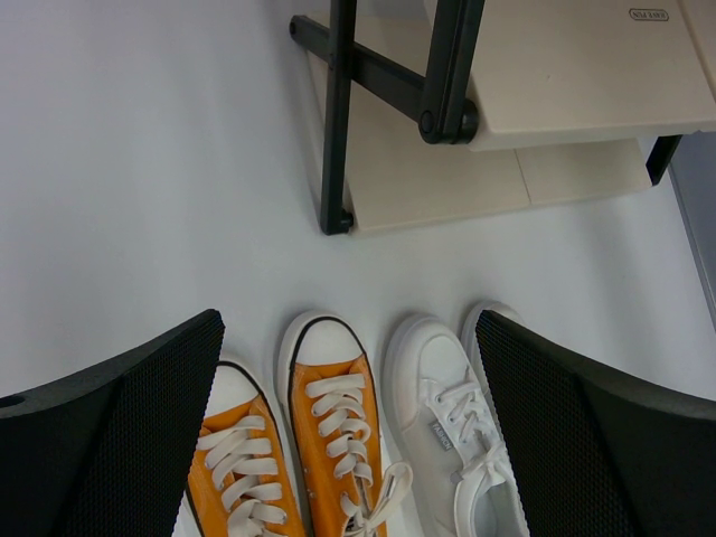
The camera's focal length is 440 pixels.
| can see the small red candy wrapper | false |
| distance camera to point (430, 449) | 397 mm |
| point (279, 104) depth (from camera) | 458 mm |
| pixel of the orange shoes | (336, 436) |
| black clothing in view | false |
